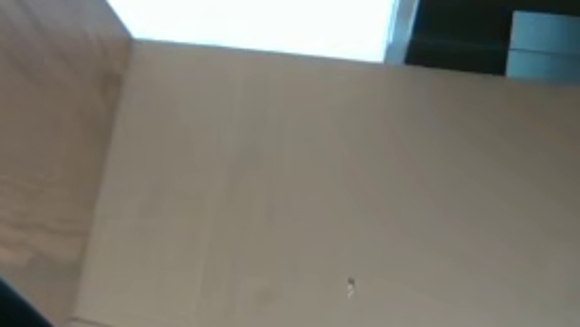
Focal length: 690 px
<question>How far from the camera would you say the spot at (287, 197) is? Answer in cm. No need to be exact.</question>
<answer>About 92cm</answer>
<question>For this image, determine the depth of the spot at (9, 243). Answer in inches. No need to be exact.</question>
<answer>About 27in</answer>
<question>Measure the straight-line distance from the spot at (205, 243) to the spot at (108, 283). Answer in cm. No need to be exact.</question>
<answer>About 15cm</answer>
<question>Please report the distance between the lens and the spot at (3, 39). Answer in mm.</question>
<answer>About 633mm</answer>
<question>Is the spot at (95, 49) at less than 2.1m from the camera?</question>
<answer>Yes</answer>
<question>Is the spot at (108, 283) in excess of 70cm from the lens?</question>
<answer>Yes</answer>
